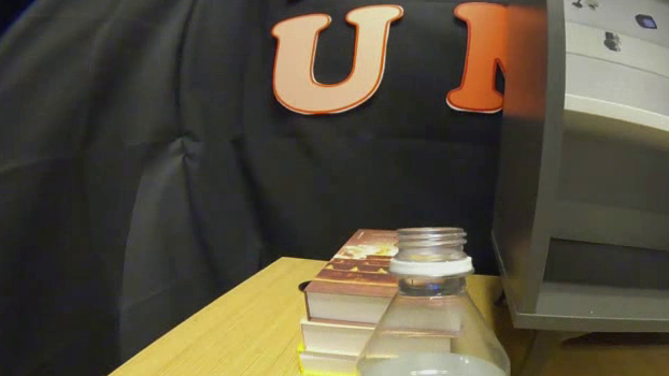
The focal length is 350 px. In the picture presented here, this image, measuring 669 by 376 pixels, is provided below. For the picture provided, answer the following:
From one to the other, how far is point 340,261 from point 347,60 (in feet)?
1.767

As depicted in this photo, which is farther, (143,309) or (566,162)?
(143,309)

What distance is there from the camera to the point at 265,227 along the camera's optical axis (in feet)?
2.899

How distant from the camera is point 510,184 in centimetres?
38.7

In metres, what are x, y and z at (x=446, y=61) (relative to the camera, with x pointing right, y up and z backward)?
(0.208, 0.307, -0.646)

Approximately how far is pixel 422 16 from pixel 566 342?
76.1cm

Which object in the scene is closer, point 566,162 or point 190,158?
point 566,162

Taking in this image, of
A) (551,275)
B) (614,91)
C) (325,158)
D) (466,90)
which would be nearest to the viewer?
(551,275)

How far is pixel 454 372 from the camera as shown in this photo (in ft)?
0.305

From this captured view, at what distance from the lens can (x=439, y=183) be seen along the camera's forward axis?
0.668 meters

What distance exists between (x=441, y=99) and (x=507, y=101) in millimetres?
177

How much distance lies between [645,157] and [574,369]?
1.295ft

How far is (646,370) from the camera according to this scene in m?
0.231

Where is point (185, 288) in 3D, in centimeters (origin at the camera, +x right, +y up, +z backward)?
(-38.5, -25.2, -77.0)

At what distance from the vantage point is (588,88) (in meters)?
0.426

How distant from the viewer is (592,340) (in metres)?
0.327

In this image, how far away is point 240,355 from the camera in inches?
15.45

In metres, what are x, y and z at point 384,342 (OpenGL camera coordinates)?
(0.016, -0.063, -0.111)

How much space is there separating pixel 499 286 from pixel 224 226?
69.1cm

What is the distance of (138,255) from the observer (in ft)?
2.263

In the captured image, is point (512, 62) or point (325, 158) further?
point (325, 158)

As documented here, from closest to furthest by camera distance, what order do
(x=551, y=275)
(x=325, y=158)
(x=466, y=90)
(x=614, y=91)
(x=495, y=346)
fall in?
(x=495, y=346) < (x=551, y=275) < (x=614, y=91) < (x=466, y=90) < (x=325, y=158)

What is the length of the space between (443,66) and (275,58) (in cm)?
41.5
